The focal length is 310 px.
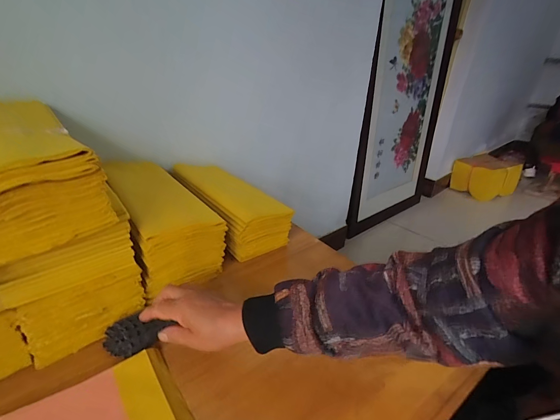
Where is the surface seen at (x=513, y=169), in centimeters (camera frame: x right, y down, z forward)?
(150.7, -26.4, 199.2)

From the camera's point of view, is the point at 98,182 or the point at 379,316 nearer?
the point at 379,316

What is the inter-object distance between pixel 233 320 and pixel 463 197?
7.079 ft

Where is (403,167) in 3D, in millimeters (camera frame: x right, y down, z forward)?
(690, -238, 1728)

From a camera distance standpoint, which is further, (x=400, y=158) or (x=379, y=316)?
(x=400, y=158)

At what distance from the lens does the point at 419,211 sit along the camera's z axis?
1921 millimetres

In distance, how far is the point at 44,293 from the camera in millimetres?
383

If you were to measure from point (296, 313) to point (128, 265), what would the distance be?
10.21 inches

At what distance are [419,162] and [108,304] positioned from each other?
183.6cm

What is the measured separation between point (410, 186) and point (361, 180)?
1.555 feet

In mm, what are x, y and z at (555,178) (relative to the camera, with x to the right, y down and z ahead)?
(1794, -203, 2005)

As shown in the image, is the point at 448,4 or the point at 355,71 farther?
the point at 448,4

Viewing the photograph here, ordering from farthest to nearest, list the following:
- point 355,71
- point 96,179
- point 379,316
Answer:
point 355,71 > point 96,179 > point 379,316

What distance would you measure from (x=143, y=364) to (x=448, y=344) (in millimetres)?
350

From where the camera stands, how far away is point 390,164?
1.625 meters

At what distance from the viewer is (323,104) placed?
1180 millimetres

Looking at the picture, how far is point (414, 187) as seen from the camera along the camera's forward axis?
1872 mm

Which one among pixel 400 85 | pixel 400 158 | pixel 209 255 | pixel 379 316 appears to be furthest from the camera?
pixel 400 158

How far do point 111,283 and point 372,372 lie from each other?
0.373 m

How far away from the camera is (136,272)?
1.466 ft

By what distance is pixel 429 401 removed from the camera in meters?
0.376

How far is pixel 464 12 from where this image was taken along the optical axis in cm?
170.0

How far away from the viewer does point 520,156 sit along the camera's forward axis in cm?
230.9
